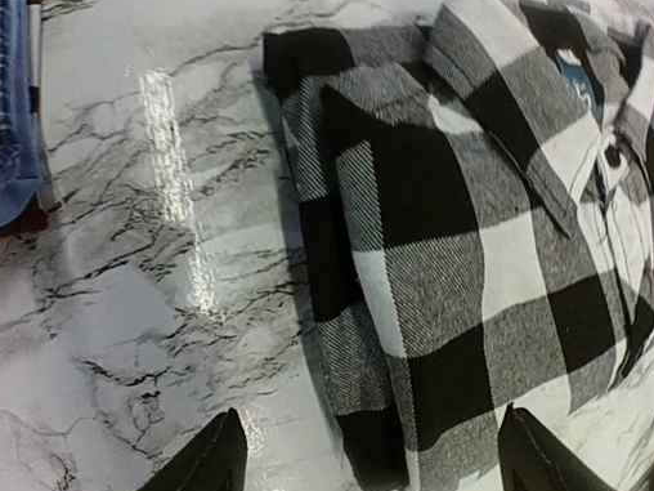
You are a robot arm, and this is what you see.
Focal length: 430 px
With pixel x increasing to the right, is the image centre's x minus the cloth at (496, 233)'s x-coordinate negative or positive?
a) negative
b) positive
a) negative
From which side should air be blown at the cloth at (496, 233) to move it toward the photo's middle, right or left?
a) right
b) left
a) right
With respect to the dark button at (613, 155), does a leftward slide of the gripper in the camera image move it toward it or away from it?
a) toward it
b) away from it
b) away from it
